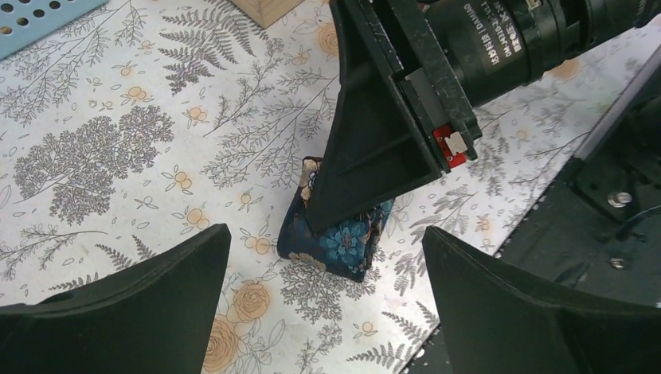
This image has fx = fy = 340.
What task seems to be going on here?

A folded floral cloth seems to be being handled with a gripper on a patterned surface.

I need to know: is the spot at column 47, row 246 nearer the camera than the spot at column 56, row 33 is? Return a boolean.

true

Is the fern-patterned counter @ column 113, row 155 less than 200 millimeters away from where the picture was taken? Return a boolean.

false

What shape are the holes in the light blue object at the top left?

Round

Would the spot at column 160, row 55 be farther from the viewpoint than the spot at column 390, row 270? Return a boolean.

true

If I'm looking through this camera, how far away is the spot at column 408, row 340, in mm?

255

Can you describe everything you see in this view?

A pale surface printed with ferns, leafy sprigs and orange flowers fills most of the view, with a small folded dark blue floral cloth lying on it. A black gripper device with a red part reaches in from the upper right, partly covering the cloth, and two dark fingers show at the bottom. Part of a light blue perforated object and the corner of a tan box are at the top.

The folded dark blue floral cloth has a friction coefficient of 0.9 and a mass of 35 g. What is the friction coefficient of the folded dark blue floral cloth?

0.9

